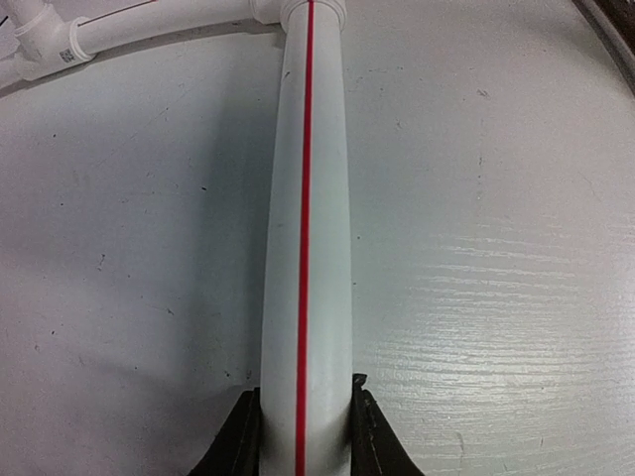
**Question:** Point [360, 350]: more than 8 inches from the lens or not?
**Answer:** no

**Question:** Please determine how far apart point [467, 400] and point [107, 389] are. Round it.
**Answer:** 13 centimetres

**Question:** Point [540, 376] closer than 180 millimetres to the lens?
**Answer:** yes

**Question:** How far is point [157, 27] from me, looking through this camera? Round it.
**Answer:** 17 centimetres

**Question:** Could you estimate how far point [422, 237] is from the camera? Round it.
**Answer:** 11 centimetres

